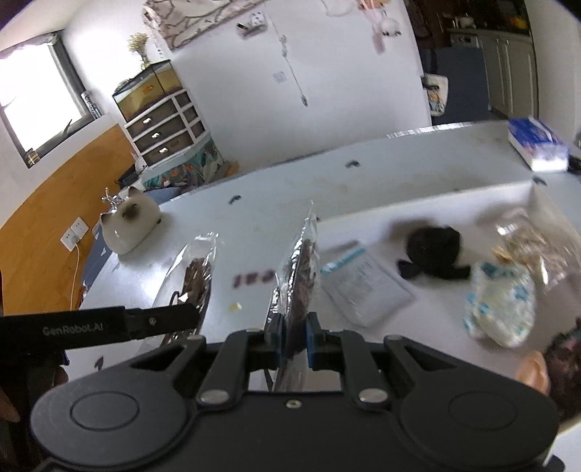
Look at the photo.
- distance from the surface at (147, 215) to the surface at (423, 142)? [cm] A rough figure will do. Leave out the unit.
= 67
- distance from the surface at (303, 114) to the surface at (332, 79)? [cm] A rough figure will do. Leave out the unit.
= 24
- distance from the surface at (80, 129) to the surface at (478, 267)? [cm] A rough figure will do. Leave out the unit.
= 183
- what depth is the surface at (80, 129) at
[cm] A rough figure will do. Leave out the unit.
= 108
- Which has the lower depth value, the surface at (173, 161) or the surface at (147, 215)?
= surface at (147, 215)
